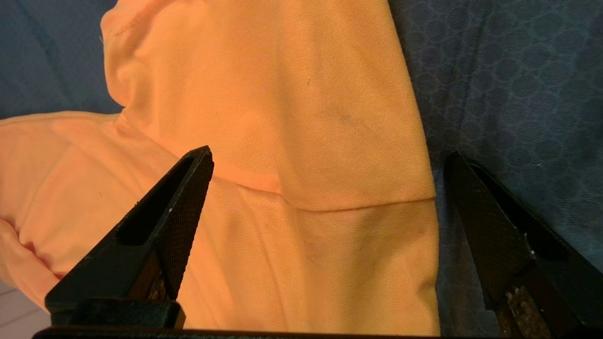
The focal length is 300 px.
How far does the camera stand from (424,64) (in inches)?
4.85

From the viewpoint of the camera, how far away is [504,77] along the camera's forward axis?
0.111m

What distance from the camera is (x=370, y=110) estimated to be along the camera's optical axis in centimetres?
11.3

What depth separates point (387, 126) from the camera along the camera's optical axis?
112mm

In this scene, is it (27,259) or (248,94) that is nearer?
(248,94)

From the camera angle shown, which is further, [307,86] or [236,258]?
[236,258]

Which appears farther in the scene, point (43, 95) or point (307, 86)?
point (43, 95)

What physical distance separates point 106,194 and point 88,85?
10.0cm

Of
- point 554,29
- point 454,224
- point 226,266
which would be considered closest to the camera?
point 554,29

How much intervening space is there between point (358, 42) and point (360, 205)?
0.199ft

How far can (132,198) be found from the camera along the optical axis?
22.5 centimetres

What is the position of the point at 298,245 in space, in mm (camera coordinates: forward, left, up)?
(131, 2, -33)

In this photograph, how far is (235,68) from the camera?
148mm

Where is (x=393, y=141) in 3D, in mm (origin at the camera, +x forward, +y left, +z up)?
(111, -33, 10)

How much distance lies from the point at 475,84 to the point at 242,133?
0.101 metres

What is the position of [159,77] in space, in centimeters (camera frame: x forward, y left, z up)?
(16.5, 7.9, 5.0)

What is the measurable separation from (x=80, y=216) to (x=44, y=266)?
104 millimetres

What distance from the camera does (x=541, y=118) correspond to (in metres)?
0.107

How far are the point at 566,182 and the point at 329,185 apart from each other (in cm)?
8.5

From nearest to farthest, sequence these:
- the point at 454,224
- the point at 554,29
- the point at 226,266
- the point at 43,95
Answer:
the point at 554,29, the point at 454,224, the point at 226,266, the point at 43,95

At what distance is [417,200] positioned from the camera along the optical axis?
0.111 metres

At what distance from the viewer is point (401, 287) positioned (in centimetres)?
12.0

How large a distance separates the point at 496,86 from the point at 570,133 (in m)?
0.029
